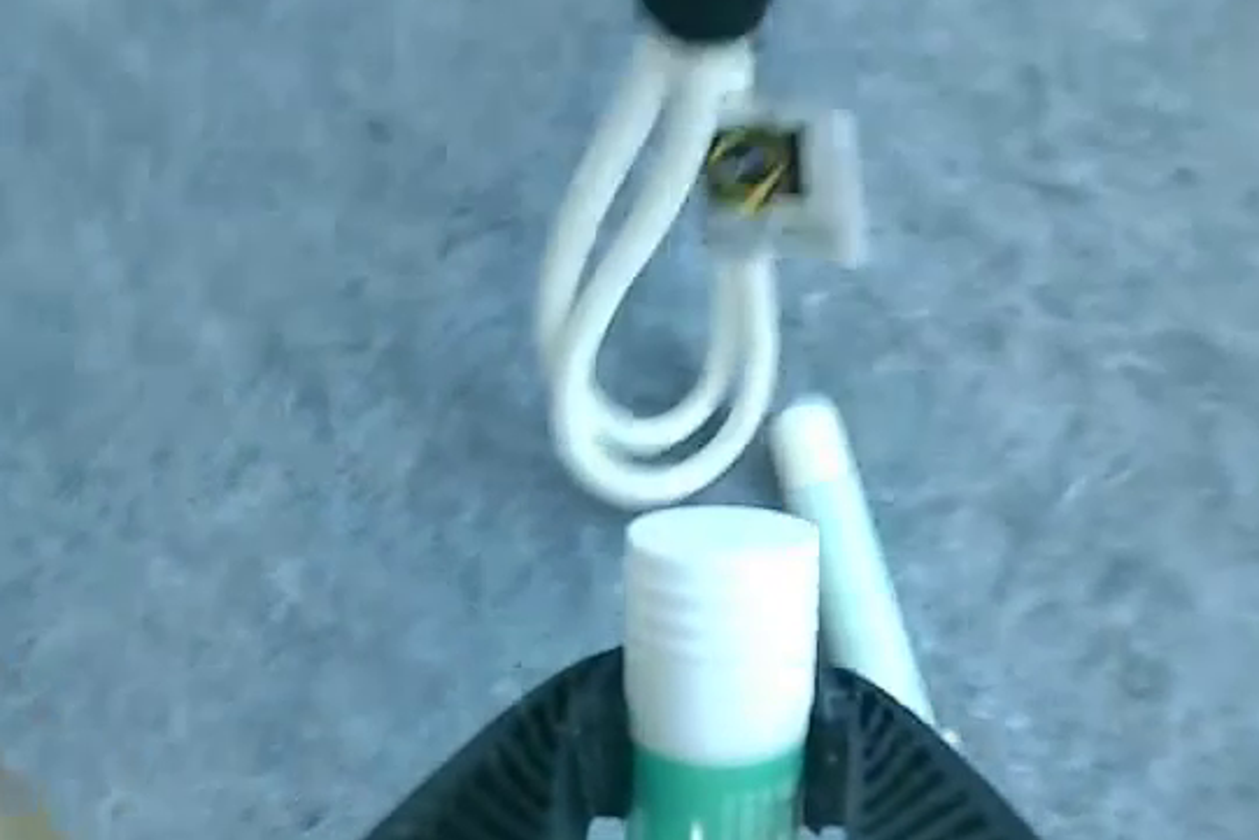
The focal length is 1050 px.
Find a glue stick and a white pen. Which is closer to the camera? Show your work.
Glue stick: at (717, 820), depth ≈ 11.3 cm
White pen: at (850, 575), depth ≈ 17.7 cm
Compare the depths: 11.3 < 17.7
Closer: glue stick
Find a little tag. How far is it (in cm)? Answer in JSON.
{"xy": [771, 171], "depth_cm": 14.6}
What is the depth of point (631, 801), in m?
0.118
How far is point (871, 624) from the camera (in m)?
0.176
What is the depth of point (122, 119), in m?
0.196
